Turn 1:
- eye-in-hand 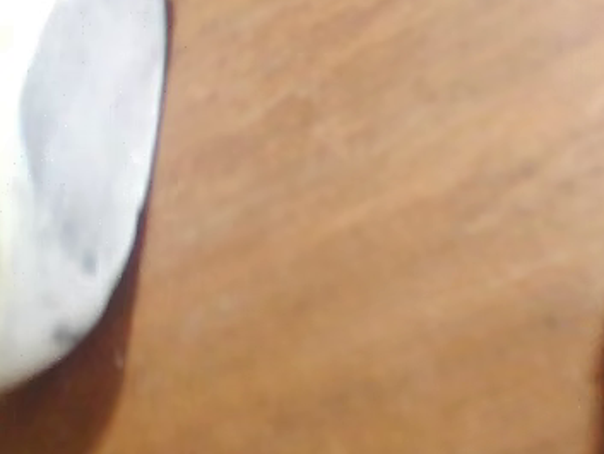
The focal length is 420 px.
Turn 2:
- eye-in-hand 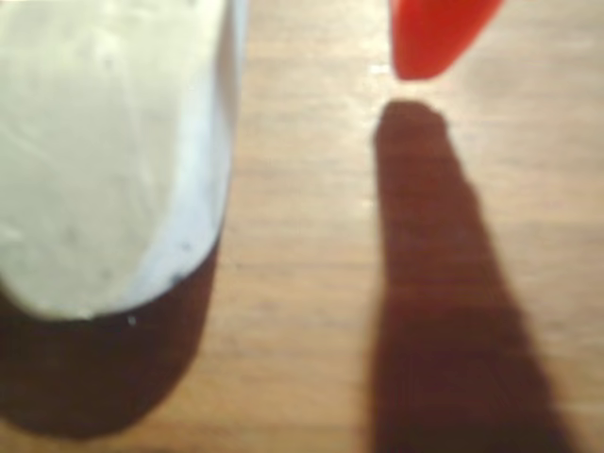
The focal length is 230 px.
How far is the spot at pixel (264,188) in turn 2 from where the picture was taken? Close to 0.069m.
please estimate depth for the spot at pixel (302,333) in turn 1 About 0.072m.
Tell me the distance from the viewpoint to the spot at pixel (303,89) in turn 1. I'd estimate 0.075m.
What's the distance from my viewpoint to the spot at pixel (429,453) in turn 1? It's 0.063m away.
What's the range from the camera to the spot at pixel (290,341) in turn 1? The spot at pixel (290,341) in turn 1 sits about 0.073m away.
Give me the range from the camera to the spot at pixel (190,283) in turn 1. About 0.081m.
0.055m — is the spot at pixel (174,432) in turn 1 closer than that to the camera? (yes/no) no
